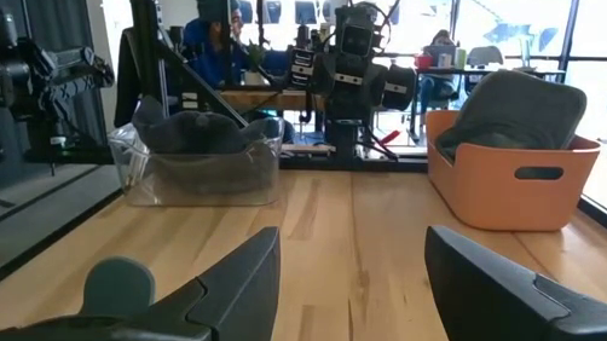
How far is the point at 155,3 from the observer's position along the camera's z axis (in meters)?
0.720

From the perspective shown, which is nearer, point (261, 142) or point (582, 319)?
point (582, 319)

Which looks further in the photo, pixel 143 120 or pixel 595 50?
pixel 595 50

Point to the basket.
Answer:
(518, 190)

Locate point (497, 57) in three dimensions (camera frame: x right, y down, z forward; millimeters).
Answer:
(1879, -1093, 3718)

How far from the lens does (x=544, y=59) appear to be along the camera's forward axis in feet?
12.294

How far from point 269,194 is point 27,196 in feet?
10.044

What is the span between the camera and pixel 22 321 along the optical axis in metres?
0.363

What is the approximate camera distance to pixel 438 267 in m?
0.097

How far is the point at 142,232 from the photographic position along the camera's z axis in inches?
20.70

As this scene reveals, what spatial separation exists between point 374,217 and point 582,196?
338 mm

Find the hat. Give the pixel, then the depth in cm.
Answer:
(512, 108), 58.5 cm

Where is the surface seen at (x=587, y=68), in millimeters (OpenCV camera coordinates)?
(2769, -999, 3686)

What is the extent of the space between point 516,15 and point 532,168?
3.968 meters

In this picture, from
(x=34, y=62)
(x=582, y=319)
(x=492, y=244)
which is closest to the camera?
(x=582, y=319)

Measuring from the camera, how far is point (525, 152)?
18.32 inches

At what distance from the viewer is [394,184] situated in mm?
696

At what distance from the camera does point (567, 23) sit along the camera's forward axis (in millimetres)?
3621

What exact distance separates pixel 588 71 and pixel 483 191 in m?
4.202
